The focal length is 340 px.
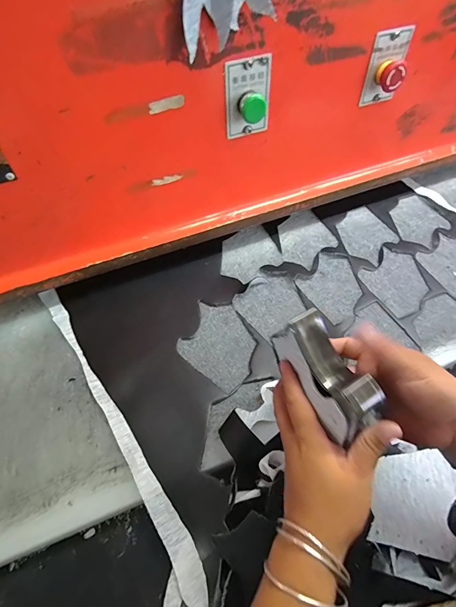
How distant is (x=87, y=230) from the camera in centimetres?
47.6

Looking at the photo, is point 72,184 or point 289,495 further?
point 72,184

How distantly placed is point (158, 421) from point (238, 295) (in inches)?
8.80

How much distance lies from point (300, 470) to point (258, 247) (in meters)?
0.405

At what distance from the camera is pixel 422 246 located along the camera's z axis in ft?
1.946

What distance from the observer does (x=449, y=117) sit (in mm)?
606

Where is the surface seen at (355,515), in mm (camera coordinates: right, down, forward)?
(97, 162, 257)

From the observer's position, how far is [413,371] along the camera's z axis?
0.900 ft

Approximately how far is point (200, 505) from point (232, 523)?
4.4 cm

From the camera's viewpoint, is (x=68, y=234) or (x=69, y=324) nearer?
(x=68, y=234)

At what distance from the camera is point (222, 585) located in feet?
1.044

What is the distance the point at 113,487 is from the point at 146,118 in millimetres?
438

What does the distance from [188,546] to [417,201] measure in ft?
2.262

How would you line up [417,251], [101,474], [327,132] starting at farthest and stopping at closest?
[327,132], [417,251], [101,474]

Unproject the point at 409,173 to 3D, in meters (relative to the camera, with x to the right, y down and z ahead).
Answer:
(0.342, -0.244, 0.633)

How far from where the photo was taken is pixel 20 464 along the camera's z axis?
16.00 inches

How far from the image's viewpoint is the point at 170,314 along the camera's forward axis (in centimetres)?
52.2

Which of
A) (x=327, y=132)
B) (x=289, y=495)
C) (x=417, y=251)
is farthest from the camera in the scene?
(x=327, y=132)

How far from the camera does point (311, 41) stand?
1.326 ft

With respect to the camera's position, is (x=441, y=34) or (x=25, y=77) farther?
(x=441, y=34)

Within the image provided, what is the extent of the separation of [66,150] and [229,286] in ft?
0.949

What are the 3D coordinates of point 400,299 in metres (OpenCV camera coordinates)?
(0.273, -0.007, 0.534)

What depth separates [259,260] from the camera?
23.07 inches
